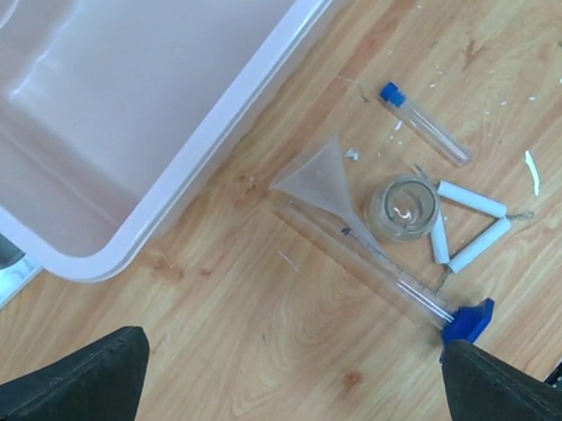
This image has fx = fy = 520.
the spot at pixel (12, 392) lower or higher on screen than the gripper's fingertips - lower
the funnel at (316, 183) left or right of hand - right
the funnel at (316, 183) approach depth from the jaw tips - 0.201 meters
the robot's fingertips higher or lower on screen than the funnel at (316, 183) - lower
